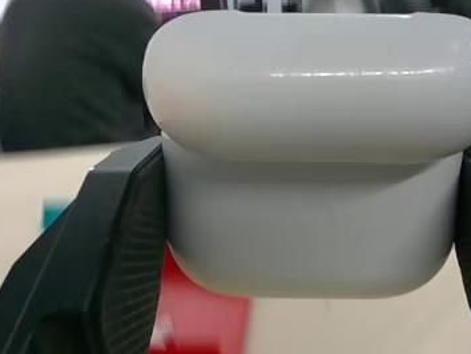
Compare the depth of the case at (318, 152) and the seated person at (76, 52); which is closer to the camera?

case

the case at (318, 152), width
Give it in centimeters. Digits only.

4.9

